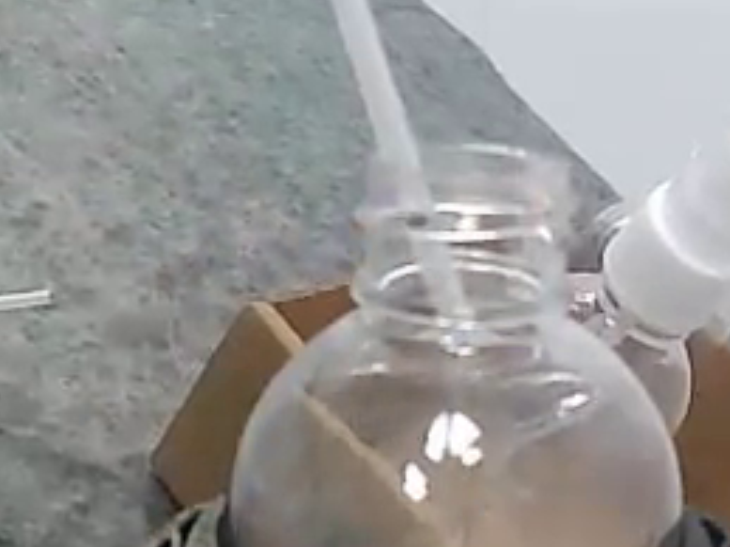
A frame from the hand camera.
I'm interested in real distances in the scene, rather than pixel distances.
Question: Work out how far point (x=325, y=23) is from point (x=624, y=74).
Answer: 0.123 m

Question: From the camera, how far is point (x=624, y=74)?
Answer: 0.516 m

Question: Find the distance between point (x=508, y=367) and the camera.
Answer: 0.114 m

